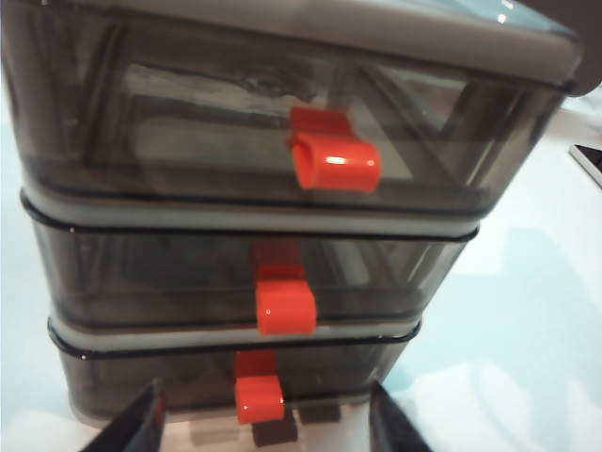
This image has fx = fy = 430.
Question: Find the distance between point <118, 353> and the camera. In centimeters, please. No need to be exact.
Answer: Its depth is about 13 cm.

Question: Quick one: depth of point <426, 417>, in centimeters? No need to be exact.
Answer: Its depth is about 19 cm.

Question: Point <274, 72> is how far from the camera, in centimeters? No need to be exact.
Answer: It's about 8 cm away.

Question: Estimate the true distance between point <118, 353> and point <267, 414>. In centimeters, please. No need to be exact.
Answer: Approximately 5 cm.

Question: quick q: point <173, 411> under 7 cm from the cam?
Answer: no

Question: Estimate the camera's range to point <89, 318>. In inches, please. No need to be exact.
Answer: Somewhere near 5 in.

